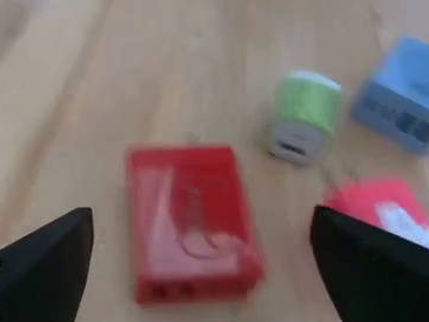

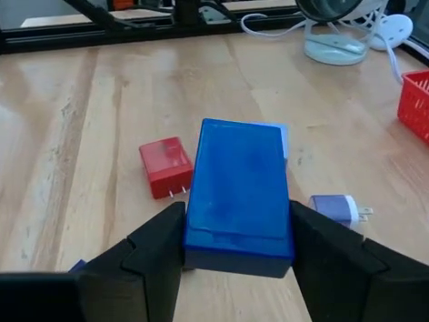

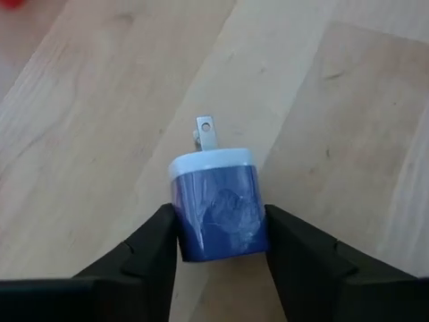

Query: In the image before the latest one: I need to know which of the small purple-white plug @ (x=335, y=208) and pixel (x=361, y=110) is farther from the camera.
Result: Pixel (x=361, y=110)
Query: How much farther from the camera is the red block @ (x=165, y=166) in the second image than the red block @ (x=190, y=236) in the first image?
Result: 154 mm
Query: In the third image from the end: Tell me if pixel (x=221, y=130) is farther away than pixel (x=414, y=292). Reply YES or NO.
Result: YES
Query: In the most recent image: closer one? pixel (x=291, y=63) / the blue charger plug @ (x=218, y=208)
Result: The blue charger plug @ (x=218, y=208)
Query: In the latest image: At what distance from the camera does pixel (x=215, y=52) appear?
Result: 138 mm
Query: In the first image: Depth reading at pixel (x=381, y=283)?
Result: 81 mm
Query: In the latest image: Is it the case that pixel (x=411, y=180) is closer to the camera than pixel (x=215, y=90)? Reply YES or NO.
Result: YES
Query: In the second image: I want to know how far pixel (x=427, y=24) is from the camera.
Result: 2698 mm
